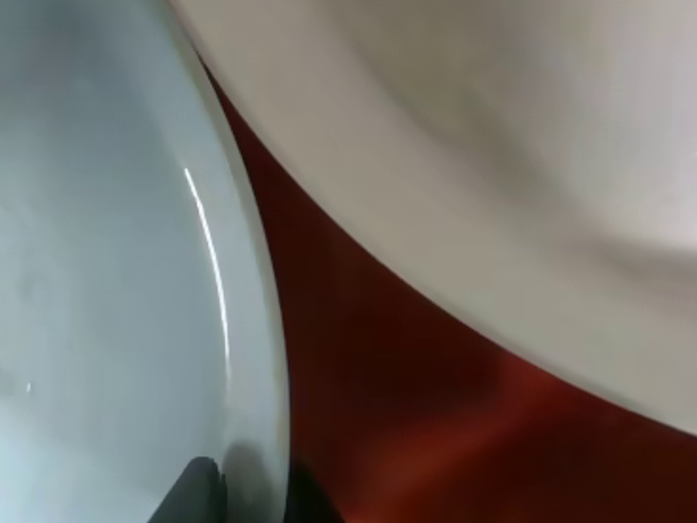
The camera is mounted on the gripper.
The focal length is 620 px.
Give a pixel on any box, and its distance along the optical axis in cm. Can't see any box
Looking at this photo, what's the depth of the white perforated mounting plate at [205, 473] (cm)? Not found
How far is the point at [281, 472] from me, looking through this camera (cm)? Approx. 8.6 cm
